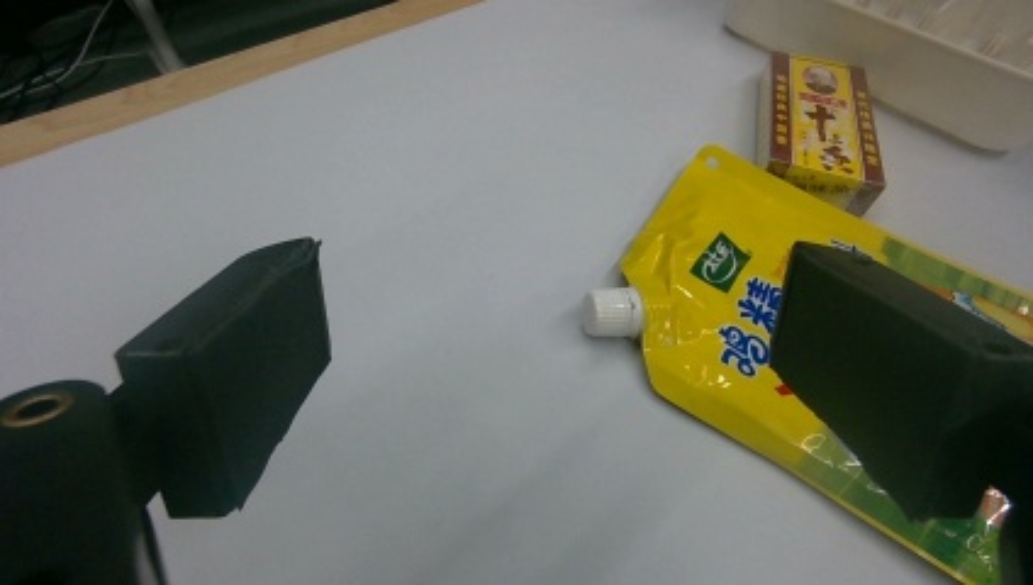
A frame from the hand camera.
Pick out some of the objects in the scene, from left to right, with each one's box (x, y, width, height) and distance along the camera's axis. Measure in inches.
yellow pouch: [621, 146, 412, 437], 9.5 in
white plastic tray: [726, 0, 307, 151], 12.0 in
small yellow brown box: [758, 54, 126, 163], 11.6 in

